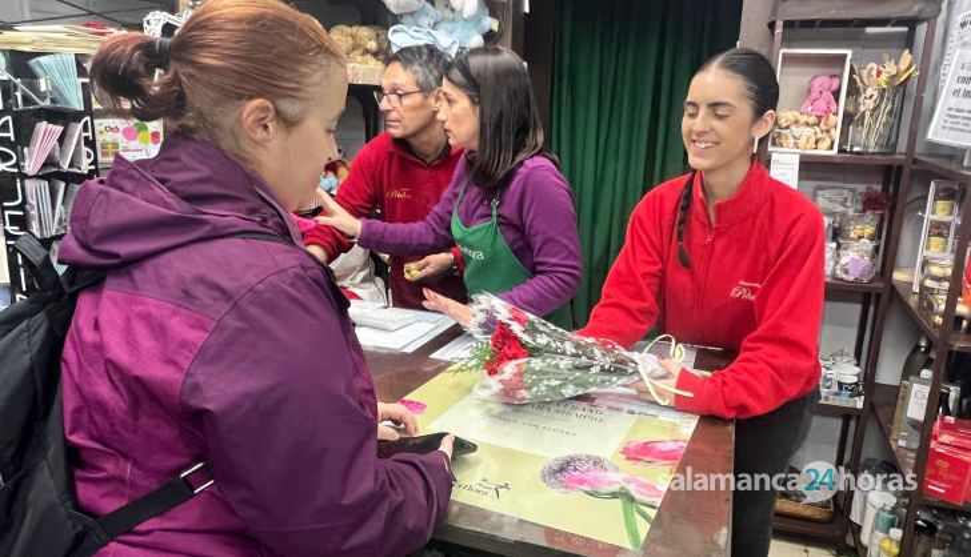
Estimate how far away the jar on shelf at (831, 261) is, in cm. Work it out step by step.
Opposite edges: (831, 242), (830, 276)
Real size ≈ 12.3 cm
Size in the image = √((831 - 830)² + (276 - 242)²) = 34 px
Focal length ≈ 700 px
Depth = focal length × real size / size in the image = 700 × 12.3 / 34 = 253.2 cm
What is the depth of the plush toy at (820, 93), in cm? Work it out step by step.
Opposite edges: (820, 75), (820, 118)
Real size ≈ 14.7 cm
Size in the image = 118 - 75 = 43 px
Depth = focal length × real size / size in the image = 700 × 14.7 / 43 = 239.3 cm
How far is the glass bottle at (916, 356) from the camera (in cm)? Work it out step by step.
Opposite edges: (929, 342), (900, 381)
Real size ≈ 16.8 cm
Size in the image = √((929 - 900)² + (381 - 342)²) = 49 px
Depth = focal length × real size / size in the image = 700 × 16.8 / 49 = 240.0 cm
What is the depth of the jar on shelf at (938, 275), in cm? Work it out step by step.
Opposite edges: (937, 261), (937, 294)
Real size ≈ 10.4 cm
Size in the image = 294 - 261 = 33 px
Depth = focal length × real size / size in the image = 700 × 10.4 / 33 = 220.6 cm
